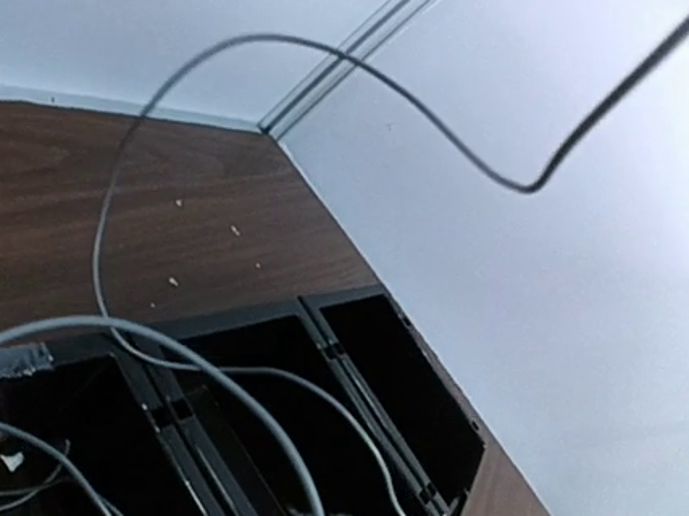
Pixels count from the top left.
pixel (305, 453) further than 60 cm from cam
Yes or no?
no
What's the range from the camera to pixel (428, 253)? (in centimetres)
It's about 66.7 cm away.
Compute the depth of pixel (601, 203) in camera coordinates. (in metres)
The camera is 0.590 m from pixel (601, 203).
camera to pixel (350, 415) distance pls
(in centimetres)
Maybe 26.1 cm.
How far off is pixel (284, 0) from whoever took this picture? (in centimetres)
Maybe 48.8 cm.
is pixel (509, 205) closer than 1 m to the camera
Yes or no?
yes
